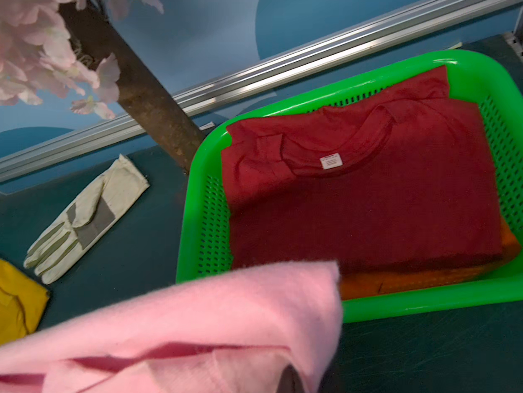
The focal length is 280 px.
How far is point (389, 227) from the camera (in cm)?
32.5
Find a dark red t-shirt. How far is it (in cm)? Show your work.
Position in the image: (403, 209)
Edge pixels: (225, 190), (492, 162)
Span in the image = √((492 − 225)² + (190 − 162)²) = 268 px
Physical span ≈ 31.4 cm
Distance from the camera = focal length × physical span / span in the image = 280 × 31.4 / 268 = 32.8 cm
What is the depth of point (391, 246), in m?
0.316
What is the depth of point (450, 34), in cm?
43.3
